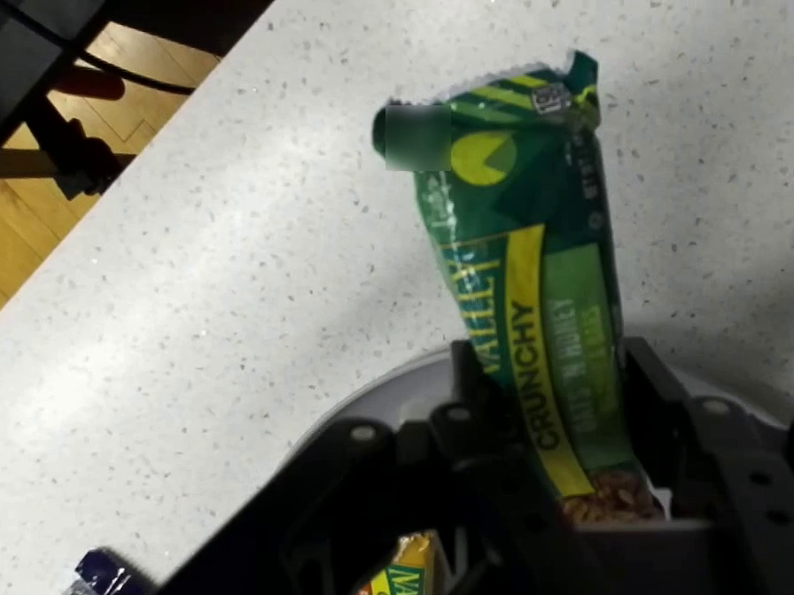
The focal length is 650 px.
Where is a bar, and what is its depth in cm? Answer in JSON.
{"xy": [515, 213], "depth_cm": 13.1}
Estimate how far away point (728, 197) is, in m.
0.234
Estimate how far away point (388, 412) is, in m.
0.261
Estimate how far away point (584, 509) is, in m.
0.150
